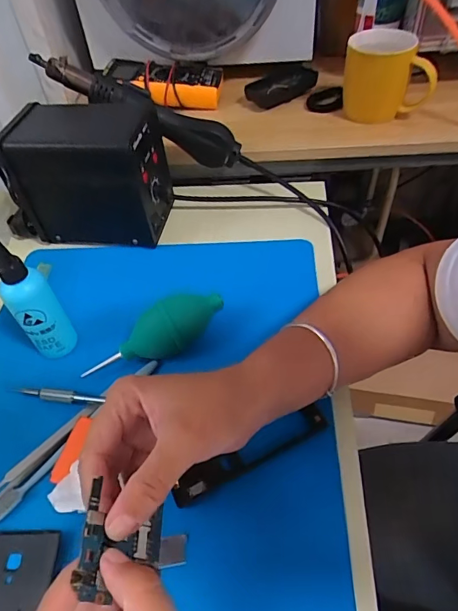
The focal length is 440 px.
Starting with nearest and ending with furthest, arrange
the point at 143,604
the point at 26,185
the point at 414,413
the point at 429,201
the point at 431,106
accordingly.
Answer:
the point at 143,604
the point at 26,185
the point at 431,106
the point at 414,413
the point at 429,201

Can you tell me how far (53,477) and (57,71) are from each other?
43.4 centimetres

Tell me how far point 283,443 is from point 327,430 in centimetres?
3.8

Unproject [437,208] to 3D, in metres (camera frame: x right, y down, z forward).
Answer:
(0.601, -0.279, 1.254)

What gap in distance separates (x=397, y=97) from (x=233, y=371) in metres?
0.47

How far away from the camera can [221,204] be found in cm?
55.8

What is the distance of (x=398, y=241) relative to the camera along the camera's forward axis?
1.39m

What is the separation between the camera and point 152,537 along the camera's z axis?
0.25m

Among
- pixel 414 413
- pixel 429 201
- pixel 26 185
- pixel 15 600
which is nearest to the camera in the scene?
pixel 15 600

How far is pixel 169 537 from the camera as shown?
0.31 metres

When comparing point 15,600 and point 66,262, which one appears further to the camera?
point 66,262

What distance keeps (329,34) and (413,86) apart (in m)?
0.24

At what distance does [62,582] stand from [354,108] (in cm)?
60.8

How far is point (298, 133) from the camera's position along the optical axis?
59.7 cm

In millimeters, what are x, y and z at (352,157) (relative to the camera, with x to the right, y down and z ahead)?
(162, -194, 570)

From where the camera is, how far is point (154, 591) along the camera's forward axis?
0.20 meters

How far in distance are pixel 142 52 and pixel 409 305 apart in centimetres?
55.7

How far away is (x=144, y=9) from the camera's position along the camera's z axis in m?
0.59

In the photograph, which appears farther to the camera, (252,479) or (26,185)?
(26,185)

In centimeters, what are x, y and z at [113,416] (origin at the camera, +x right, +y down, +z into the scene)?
(-7.0, 6.7, 26.2)

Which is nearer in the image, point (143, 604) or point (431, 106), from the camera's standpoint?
point (143, 604)

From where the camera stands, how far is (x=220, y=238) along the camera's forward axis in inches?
23.68

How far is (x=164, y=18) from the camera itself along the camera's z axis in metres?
0.60
